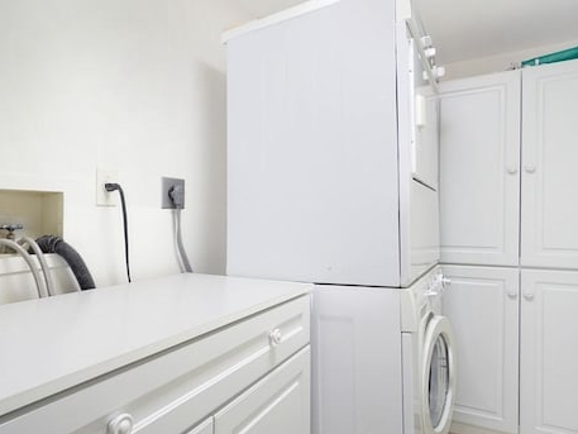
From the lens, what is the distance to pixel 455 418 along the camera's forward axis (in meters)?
1.88

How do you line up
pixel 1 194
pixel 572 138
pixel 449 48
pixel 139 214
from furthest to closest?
pixel 449 48 > pixel 572 138 > pixel 139 214 > pixel 1 194

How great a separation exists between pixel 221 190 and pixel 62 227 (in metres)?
0.73

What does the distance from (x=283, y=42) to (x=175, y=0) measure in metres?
0.56

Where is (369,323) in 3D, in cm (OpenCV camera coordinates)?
(26, 34, 109)

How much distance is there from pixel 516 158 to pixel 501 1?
827 mm

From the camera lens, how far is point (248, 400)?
2.70 ft

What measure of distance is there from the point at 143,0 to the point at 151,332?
1.29 meters

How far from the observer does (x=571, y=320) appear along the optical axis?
5.32 ft

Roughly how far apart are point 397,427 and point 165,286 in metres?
0.85

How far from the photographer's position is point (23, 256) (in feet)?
3.29

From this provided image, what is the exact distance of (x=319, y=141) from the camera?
4.00 ft

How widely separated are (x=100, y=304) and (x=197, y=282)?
357 millimetres

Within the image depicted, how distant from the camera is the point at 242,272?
136cm

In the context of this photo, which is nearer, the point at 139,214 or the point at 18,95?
the point at 18,95

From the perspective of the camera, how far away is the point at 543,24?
1.99 meters

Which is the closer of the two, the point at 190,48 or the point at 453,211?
the point at 190,48

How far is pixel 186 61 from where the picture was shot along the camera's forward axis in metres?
1.58

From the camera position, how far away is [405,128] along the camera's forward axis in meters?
1.08

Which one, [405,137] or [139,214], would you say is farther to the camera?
[139,214]

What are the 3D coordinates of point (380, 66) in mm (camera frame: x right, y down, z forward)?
(295, -477, 1117)

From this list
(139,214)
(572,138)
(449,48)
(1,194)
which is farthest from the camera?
(449,48)

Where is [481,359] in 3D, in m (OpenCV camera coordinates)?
(1.06, 0.79, 1.82)
